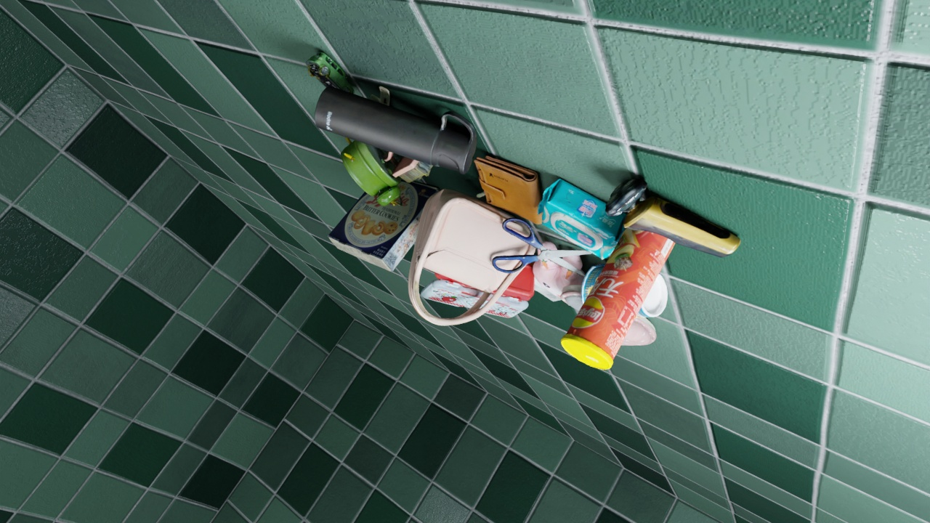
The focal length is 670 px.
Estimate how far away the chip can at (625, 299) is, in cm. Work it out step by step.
Edge pixels: (650, 232), (581, 362)
Real span parallel to the image plane ~ 19.4 cm
Apparent span = sqrt((650 - 581)**2 + (362 - 232)**2) = 147 px
Depth = focal length * real span / apparent span = 670 * 19.4 / 147 = 88.4 cm
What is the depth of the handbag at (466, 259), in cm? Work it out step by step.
Edge pixels: (451, 190), (451, 326)
Real span parallel to the image plane ~ 23.6 cm
Apparent span = 326 - 190 = 136 px
Depth = focal length * real span / apparent span = 670 * 23.6 / 136 = 116.3 cm
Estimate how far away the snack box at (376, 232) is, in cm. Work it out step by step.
Edge pixels: (416, 182), (379, 267)
Real span parallel to the image plane ~ 18.3 cm
Apparent span = sqrt((416 - 379)**2 + (267 - 182)**2) = 93 px
Depth = focal length * real span / apparent span = 670 * 18.3 / 93 = 131.8 cm
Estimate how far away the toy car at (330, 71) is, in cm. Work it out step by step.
Edge pixels: (310, 57), (354, 93)
Real span parallel to the image plane ~ 9.1 cm
Apparent span = sqrt((354 - 310)**2 + (93 - 57)**2) = 57 px
Depth = focal length * real span / apparent span = 670 * 9.1 / 57 = 107.0 cm
